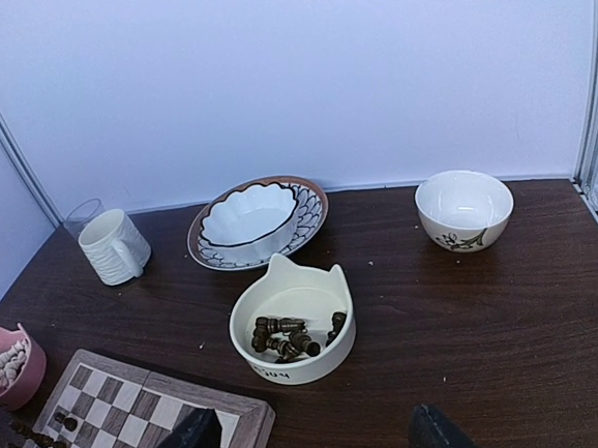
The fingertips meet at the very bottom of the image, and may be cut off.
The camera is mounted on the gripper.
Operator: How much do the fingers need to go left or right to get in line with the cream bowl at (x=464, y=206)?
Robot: Roughly 0.196m right.
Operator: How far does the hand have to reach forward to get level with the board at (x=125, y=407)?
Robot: I'd say 0.146m.
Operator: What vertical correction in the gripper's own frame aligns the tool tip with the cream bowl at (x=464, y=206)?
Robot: You'd move 0.043m down.
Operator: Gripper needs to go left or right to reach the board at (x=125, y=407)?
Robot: The answer is left.
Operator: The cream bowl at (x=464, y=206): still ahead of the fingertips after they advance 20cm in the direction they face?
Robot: Yep.
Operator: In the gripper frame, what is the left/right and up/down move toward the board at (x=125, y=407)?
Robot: Move the gripper 0.195m left and 0.197m down.
